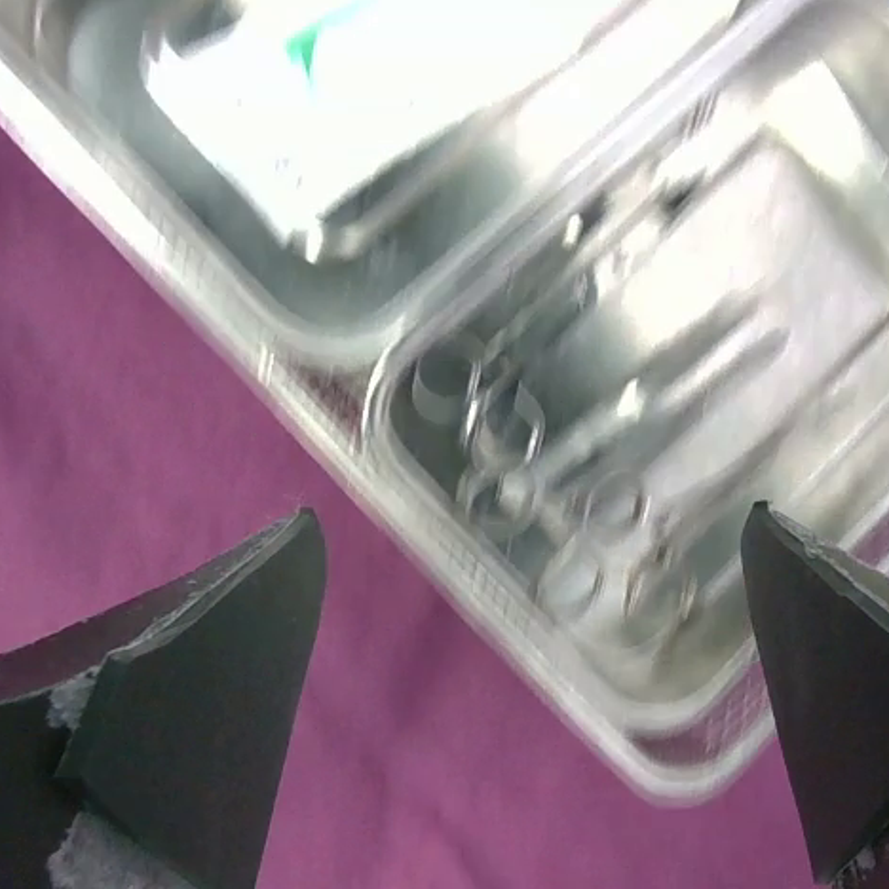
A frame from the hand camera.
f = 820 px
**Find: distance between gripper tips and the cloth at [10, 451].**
around 20.4 cm

